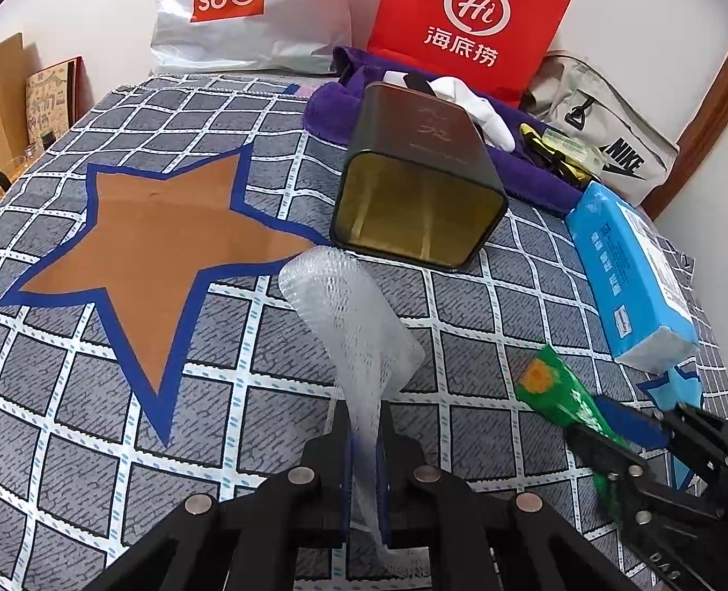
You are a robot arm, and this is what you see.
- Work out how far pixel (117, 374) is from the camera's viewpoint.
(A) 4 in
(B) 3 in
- A
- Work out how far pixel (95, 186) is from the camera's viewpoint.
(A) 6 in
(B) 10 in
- A
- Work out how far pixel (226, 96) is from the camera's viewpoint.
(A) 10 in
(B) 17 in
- A
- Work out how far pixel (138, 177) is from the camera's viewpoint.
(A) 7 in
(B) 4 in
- A
